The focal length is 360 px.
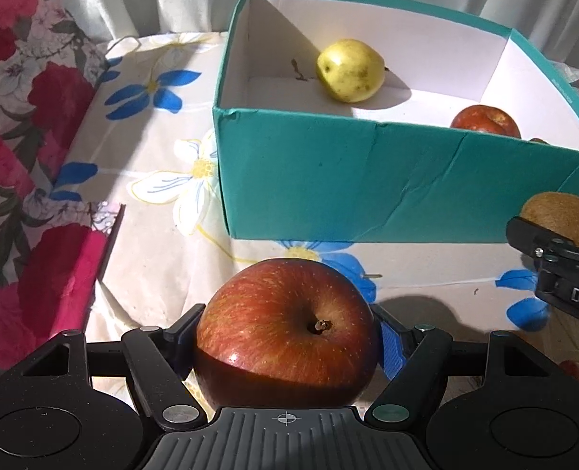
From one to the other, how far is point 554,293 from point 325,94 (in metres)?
0.283

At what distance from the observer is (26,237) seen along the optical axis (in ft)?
0.753

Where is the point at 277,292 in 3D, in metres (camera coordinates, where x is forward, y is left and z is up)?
(0.106, 0.004, -0.017)

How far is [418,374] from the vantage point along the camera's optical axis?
0.074 meters

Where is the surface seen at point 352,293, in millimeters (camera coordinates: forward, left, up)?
(116, -21, -20)

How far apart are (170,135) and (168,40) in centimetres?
20.0

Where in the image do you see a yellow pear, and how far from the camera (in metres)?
(351,70), 0.295 metres

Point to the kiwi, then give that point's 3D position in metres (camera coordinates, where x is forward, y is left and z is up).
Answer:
(563, 218), at (0.158, -0.155, 0.008)

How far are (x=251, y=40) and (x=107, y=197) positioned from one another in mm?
204

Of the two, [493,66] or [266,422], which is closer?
[266,422]

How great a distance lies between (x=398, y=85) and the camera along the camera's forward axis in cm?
36.0

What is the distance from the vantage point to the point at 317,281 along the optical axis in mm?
113

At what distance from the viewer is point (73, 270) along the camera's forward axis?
0.718ft

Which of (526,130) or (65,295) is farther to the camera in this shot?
(526,130)

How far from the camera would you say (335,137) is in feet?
0.541

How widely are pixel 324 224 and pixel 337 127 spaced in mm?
82

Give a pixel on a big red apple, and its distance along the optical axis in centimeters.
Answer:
(284, 329), 9.8 centimeters

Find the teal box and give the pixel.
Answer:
[380,182]

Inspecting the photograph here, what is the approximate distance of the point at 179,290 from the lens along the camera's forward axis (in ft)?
0.725

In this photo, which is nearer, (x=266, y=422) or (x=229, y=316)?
(x=266, y=422)

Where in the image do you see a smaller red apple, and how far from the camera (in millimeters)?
[484, 120], 256 millimeters

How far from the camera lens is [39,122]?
0.809 ft
